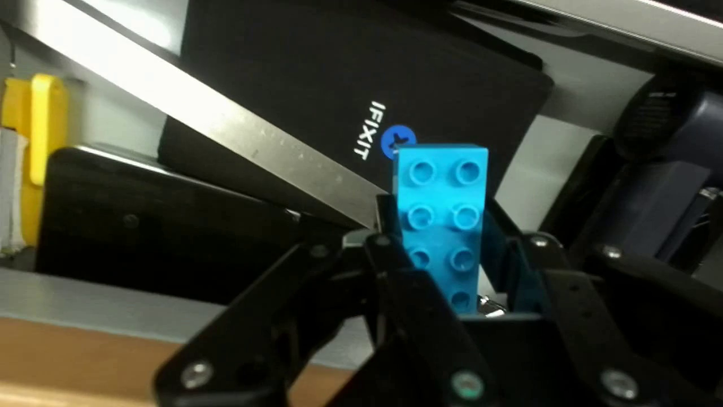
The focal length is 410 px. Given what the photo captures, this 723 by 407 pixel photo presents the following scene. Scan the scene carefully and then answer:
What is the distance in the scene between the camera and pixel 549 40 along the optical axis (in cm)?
26.5

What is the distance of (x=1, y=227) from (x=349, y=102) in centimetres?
23.1

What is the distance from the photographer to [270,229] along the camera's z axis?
0.266 metres

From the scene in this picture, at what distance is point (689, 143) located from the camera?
9.45 inches

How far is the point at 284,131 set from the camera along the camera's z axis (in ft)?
0.824

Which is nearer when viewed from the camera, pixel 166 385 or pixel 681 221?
pixel 166 385

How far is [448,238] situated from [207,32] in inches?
7.19

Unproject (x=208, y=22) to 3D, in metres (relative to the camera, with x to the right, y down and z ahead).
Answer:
(-0.090, -0.101, 0.235)

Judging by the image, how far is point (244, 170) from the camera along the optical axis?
0.260m

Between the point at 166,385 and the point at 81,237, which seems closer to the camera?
the point at 166,385

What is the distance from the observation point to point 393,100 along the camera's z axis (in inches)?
9.78

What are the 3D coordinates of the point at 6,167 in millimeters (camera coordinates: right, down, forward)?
(-219, -19, 252)

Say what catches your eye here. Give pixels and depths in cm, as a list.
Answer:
- metal ruler (254, 141): 25.1 cm
- black IFIXIT case (316, 73): 24.3 cm
- brick (443, 186): 15.3 cm

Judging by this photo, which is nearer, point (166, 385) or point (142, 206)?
point (166, 385)

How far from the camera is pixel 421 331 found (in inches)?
3.34

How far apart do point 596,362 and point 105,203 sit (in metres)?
0.271

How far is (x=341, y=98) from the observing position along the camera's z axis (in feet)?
0.811
